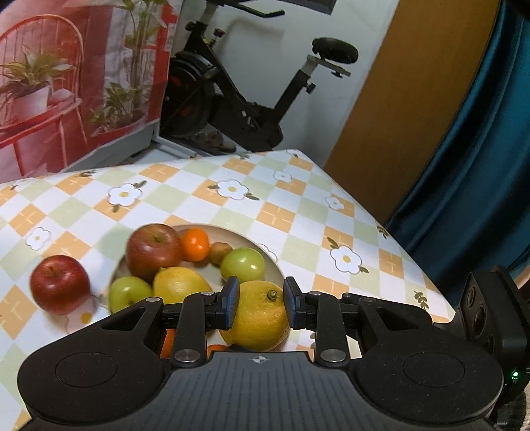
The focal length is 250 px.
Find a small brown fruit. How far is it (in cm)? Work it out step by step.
Position in the image: (221, 251)
Endpoints: (210, 262), (225, 242)
Size in the image = √((225 − 210)² + (262 − 242)²) = 25 px
Actual size ≈ 3.0 cm
Distance from the camera = focal length × actual size ÷ size in the image = 250 × 3.0 ÷ 25 = 30.0 cm
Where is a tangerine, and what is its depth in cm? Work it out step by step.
Position in the image: (195, 244)
Endpoints: (192, 228), (198, 262)
Size in the image = √((198 − 192)² + (262 − 228)²) = 35 px
Actual size ≈ 4.0 cm
Distance from the camera = focal length × actual size ÷ size in the image = 250 × 4.0 ÷ 35 = 28.6 cm
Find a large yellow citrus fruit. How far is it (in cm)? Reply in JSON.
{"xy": [261, 321], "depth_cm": 13.6}
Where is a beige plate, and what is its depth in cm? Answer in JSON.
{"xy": [240, 240], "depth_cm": 30.6}
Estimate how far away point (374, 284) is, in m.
0.337
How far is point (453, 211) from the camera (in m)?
0.581
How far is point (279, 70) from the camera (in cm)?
116.9
